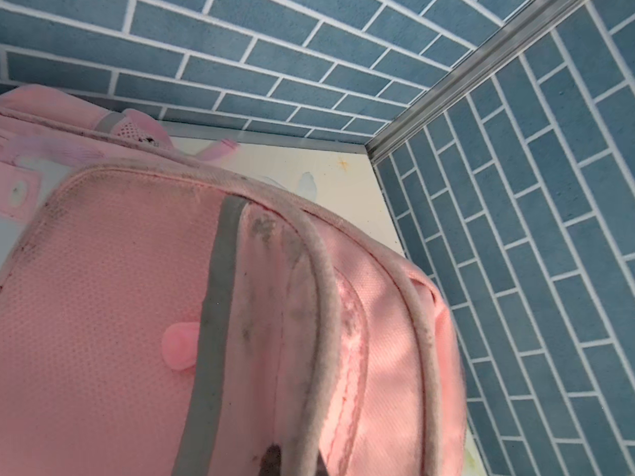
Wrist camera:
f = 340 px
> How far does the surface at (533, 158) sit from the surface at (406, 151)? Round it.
22 cm
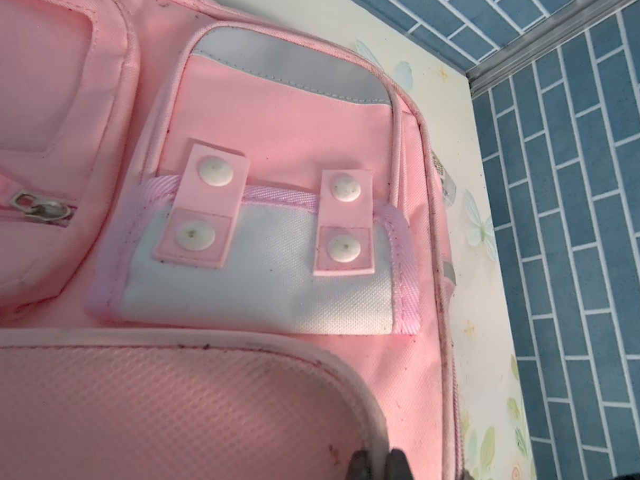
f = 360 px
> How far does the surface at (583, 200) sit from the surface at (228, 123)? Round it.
54 cm
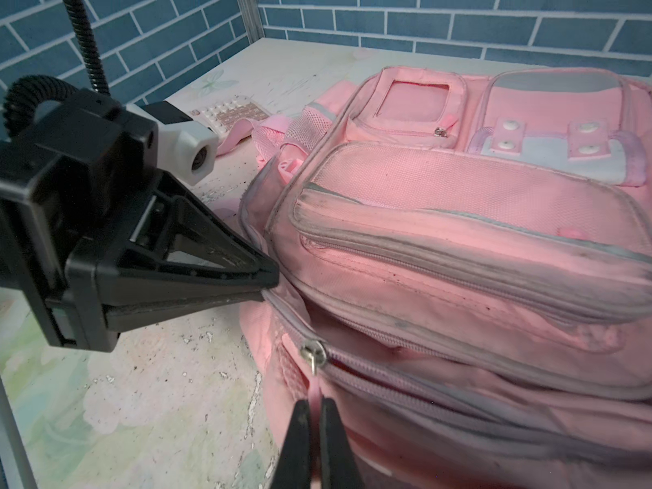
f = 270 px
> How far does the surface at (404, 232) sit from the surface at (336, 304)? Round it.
6 cm
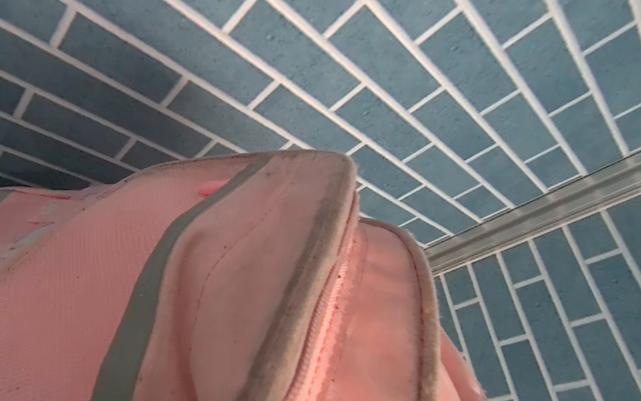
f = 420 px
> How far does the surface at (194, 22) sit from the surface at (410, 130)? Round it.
24 cm
